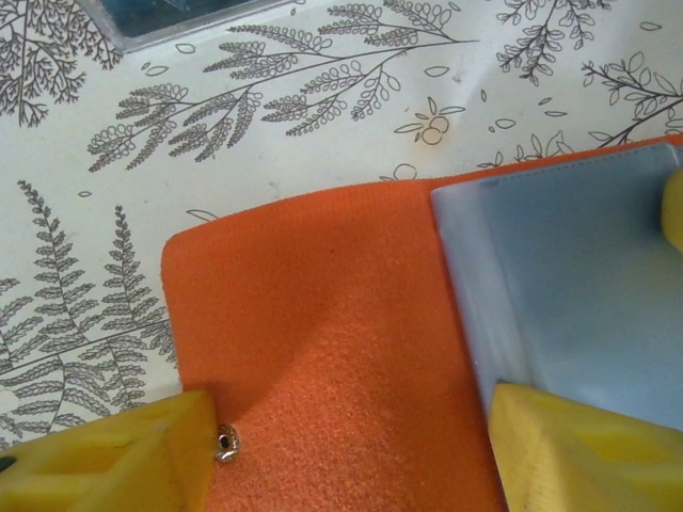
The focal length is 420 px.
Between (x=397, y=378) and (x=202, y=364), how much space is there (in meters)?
0.046

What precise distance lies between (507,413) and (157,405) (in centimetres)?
7.1

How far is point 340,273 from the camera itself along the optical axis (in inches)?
3.81

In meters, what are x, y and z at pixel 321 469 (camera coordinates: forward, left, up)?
(0.091, 0.005, -0.047)

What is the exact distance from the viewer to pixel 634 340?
95mm

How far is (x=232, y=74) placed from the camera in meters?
0.115

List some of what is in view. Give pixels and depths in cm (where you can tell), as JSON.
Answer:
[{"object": "clear sleeve", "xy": [576, 277]}, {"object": "small metal snap", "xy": [225, 440], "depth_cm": 9.5}]

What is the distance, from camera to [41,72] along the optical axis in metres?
0.116

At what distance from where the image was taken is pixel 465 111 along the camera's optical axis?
0.113 m

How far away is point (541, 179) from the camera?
0.100 m

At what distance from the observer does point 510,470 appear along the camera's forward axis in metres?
0.083

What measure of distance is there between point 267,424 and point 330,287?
0.111 feet

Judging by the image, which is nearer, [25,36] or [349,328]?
[349,328]

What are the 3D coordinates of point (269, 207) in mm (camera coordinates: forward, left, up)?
(102, 19, 12)

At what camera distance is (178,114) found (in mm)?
114

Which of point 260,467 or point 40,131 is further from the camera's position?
point 40,131

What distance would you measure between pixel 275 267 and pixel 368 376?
0.107 feet
